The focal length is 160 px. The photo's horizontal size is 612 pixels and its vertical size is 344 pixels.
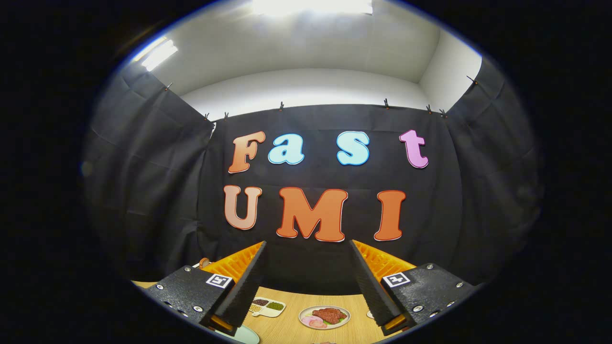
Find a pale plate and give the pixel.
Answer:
(245,335)

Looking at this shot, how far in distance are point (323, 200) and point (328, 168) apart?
19.4 cm

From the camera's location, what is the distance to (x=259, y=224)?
0.817 m

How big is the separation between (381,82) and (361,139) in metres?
1.236

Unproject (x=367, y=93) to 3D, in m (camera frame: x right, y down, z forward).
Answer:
(0.576, -0.970, 1.278)

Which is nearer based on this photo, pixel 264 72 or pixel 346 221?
pixel 346 221

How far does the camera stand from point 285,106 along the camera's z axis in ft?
3.744

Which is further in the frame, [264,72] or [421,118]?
[264,72]

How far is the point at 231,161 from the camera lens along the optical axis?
965 mm

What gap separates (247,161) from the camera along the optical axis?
936 mm

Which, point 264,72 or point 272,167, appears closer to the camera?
point 272,167

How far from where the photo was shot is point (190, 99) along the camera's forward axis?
1.532 meters

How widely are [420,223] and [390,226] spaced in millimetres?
184

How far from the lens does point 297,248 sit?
2.443 feet

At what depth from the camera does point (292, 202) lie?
807 mm

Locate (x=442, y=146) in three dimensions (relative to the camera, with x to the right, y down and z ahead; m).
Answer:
(0.862, -0.235, 0.730)

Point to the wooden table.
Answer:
[287, 329]

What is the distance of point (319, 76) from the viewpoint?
4.554ft

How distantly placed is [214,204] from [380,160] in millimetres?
1084
